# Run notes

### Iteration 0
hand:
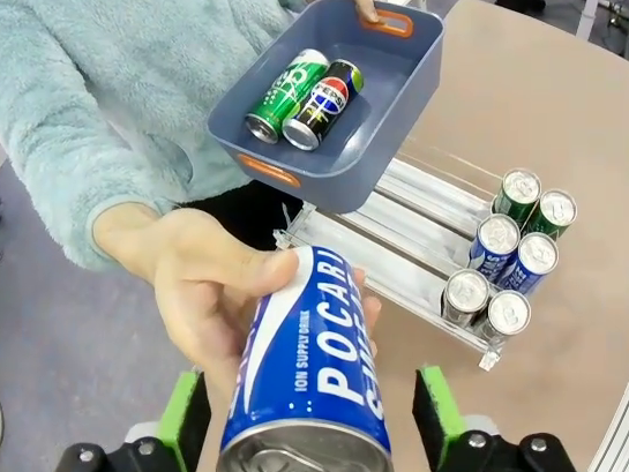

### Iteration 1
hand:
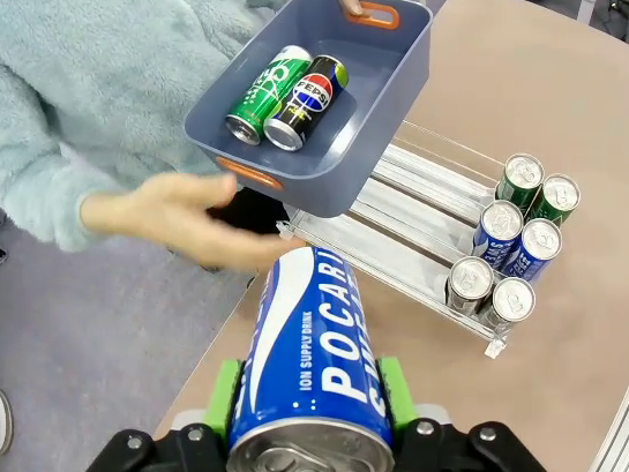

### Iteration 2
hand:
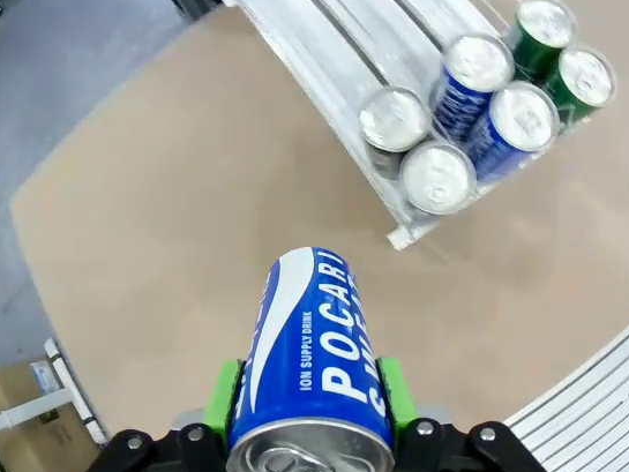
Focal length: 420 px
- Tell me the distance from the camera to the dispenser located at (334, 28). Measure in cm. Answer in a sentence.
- The depth is 43.1 centimeters.
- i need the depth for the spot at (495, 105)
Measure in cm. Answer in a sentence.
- It's about 26.3 centimeters away.
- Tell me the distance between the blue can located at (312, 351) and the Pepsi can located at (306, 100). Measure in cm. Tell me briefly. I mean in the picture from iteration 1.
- approx 40.6 centimeters
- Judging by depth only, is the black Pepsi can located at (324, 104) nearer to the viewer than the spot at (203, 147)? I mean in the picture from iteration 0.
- Yep
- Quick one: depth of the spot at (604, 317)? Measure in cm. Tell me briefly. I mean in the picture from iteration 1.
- Estimated at 50.8 centimeters.
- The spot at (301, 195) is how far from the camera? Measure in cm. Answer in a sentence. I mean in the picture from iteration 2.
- It's 43.4 centimeters away.
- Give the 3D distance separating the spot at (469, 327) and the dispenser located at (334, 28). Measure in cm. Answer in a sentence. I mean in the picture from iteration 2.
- They're about 35.6 centimeters apart.
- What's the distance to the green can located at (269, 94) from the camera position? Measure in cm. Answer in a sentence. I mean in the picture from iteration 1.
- The camera is 49.3 centimeters from the green can located at (269, 94).
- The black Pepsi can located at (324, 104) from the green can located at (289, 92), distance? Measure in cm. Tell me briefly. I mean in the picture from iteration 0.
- Best guess: 4.9 centimeters.
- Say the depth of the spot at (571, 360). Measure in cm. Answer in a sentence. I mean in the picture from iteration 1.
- I'd say 50.0 centimeters.
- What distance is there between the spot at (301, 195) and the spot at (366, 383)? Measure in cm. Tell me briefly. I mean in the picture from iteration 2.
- Just about 32.8 centimeters.
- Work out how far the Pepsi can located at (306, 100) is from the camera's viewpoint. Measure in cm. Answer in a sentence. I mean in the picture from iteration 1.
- That's 47.9 centimeters.
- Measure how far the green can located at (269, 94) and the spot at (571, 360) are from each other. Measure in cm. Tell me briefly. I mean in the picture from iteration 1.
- Best guess: 55.3 centimeters.
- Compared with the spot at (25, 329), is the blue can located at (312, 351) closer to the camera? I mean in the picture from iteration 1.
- Yep
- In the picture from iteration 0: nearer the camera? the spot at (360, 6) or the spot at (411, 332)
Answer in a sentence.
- I'd say the spot at (360, 6).
